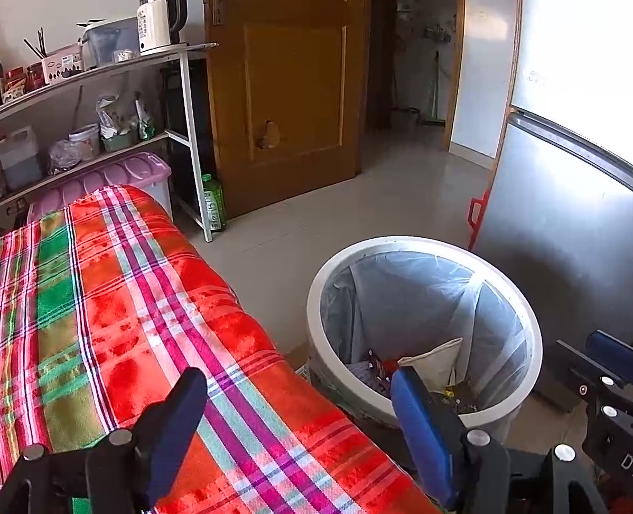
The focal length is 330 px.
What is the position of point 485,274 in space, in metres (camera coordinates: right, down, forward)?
(0.203, 0.017, 0.352)

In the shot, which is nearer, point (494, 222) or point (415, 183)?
point (494, 222)

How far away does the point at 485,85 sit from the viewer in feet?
6.227

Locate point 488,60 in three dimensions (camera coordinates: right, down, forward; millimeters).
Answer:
(1235, -1426, 1776)

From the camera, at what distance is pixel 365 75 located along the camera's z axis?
55.95 inches

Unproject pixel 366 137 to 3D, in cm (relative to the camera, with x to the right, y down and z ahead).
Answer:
(40.5, -96.6, 247.5)

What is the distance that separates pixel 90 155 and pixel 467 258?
4.046 feet

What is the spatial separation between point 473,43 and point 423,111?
4.645 ft

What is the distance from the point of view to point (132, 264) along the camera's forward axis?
26.2 centimetres

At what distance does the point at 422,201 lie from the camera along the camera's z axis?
5.231 feet

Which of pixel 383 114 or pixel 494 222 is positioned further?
pixel 383 114

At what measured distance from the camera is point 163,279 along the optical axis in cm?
24.7

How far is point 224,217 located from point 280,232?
9.00 inches

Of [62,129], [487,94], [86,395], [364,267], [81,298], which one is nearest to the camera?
[86,395]

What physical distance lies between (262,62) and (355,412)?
1.230 m

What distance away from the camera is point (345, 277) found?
0.362 m

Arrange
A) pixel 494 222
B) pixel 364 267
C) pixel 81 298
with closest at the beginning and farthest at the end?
pixel 81 298 → pixel 364 267 → pixel 494 222

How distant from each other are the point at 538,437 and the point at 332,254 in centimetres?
90.2

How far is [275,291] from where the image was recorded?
1.013 metres

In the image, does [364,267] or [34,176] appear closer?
[364,267]

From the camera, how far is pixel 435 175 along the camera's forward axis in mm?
1917

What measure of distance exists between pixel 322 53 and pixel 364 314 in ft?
4.121

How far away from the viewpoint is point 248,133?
120.1 centimetres
